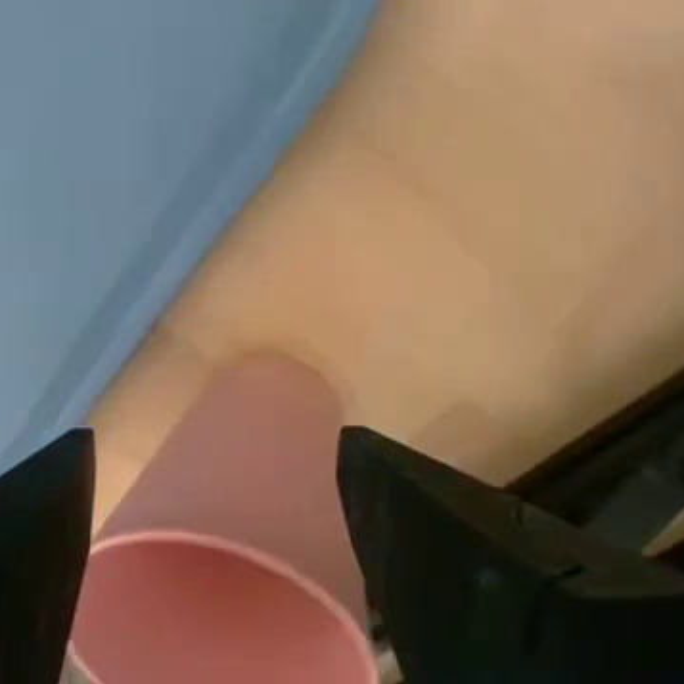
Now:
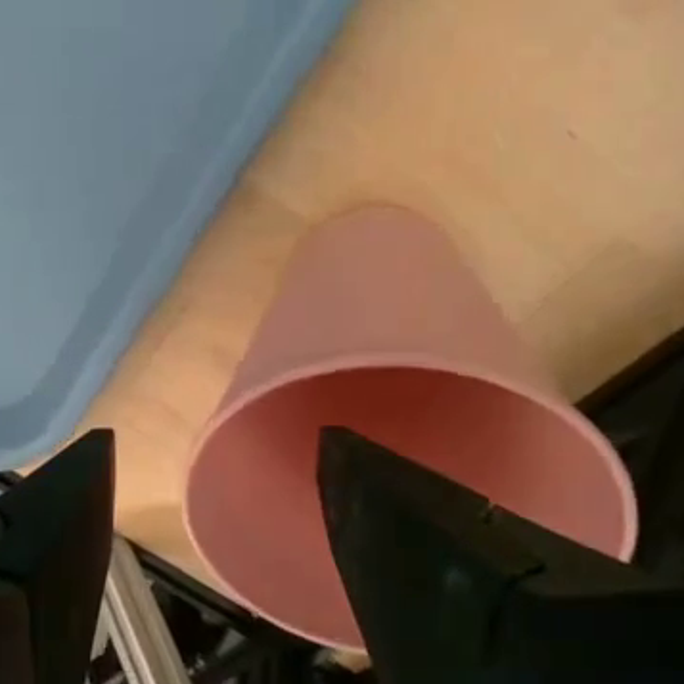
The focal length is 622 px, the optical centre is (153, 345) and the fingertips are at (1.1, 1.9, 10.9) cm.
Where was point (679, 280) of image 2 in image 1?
[516, 439]
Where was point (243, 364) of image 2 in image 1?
[120, 506]
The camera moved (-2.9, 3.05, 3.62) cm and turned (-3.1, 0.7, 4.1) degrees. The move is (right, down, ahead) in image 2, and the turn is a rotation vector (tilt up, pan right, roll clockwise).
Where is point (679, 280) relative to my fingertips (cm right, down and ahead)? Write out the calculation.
Same point in image 1: (516, 439)
Lens distortion: small
Corrected for the turn = (516, 439) rotated by (3.1, -0.7, -4.1) degrees = (508, 379)
Disparity in x = 508 - 679 = -171 px
Pixels from centre = 508 - 153 = 355 px
Depth = (focal length · move right - pixels from centre · move ahead) / disparity = (622 · (-2.9) - 355 · 3.62) / (-171) = (-1803.8 - 1285.1) / (-171) = -3088.9 / (-171) = 18.1 cm
Right of the camera ≈ 15.5 cm
Down from the camera ≈ -1.9 cm
From the fingertips = (right, down, depth) - fingertips = (15.5, -1.9, 18.1) - (1.1, 1.9, 10.9) = (14.4, -3.8, 7.2) cm
Between the fingers? no
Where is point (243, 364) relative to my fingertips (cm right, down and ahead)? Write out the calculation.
Same point in image 1: (120, 506)
Lens distortion: small
Corrected for the turn = (120, 506) rotated by (3.1, -0.7, -4.1) degrees = (123, 473)
Disparity in x = 123 - 243 = -120 px
Pixels from centre = 123 - 153 = -30 px
Depth = (focal length · move right - pixels from centre · move ahead) / disparity = (622 · (-2.9) - (-30) · 3.62) / (-120) = (-1803.8 - (-108.6)) / (-120) = -1695.2 / (-120) = 14.1 cm
Right of the camera = (x - centre x) · depth / focal length = (243 - 153) · 14.1 / 622 = 2.0 cm
Down from the camera = (y - centre y) · depth / focal length = (364 - 345) · 14.1 / 622 = 0.4 cm
From the fingertips = (right, down, depth) - fingertips = (2.0, 0.4, 14.1) - (1.1, 1.9, 10.9) = (0.9, -1.5, 3.2) cm
Between the fingers? no
